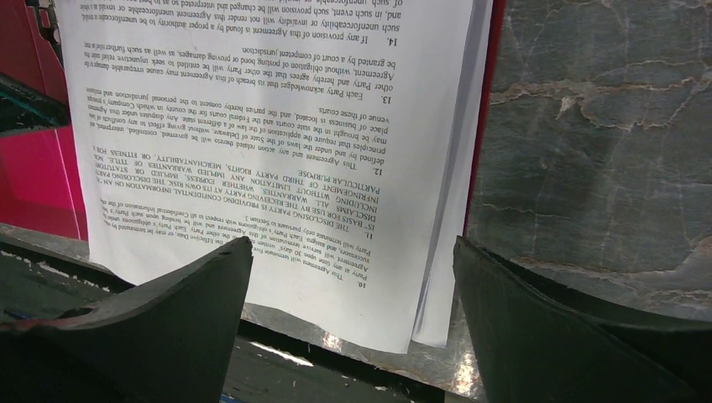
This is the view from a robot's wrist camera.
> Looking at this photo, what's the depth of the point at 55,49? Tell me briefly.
Its depth is about 199 mm.
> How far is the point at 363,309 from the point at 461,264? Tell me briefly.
That's roughly 61 mm.
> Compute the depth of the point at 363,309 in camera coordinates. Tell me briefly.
Estimated at 178 mm.
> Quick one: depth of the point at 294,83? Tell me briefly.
Around 157 mm.
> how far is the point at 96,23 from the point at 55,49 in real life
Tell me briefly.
I get 49 mm.
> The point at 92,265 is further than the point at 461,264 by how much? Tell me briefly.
About 126 mm.
